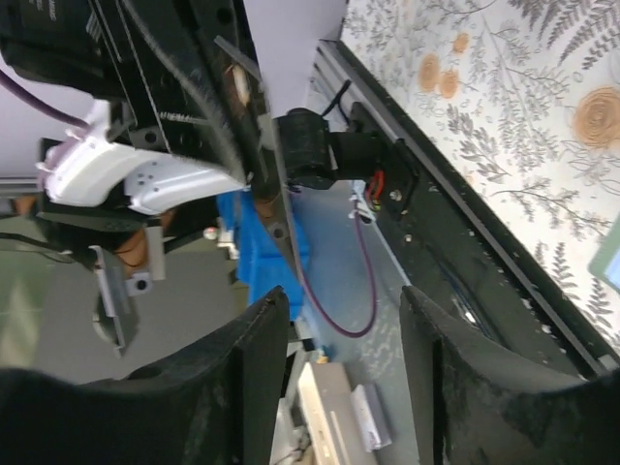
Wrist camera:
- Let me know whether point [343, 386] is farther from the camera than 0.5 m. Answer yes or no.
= Yes
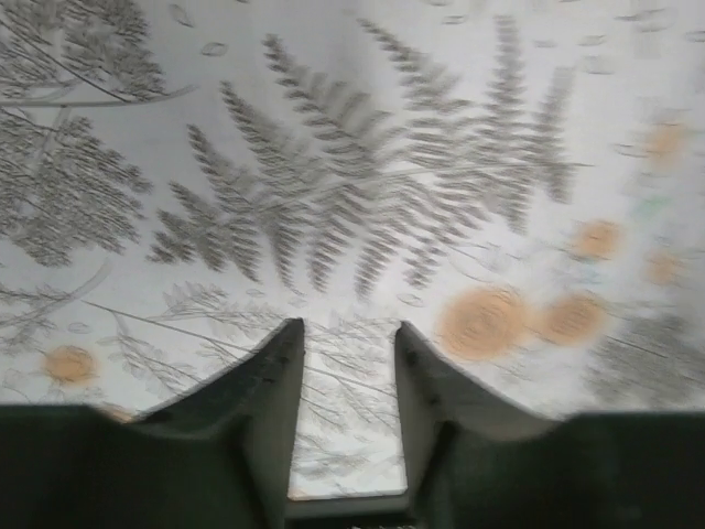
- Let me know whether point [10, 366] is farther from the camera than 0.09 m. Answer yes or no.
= Yes
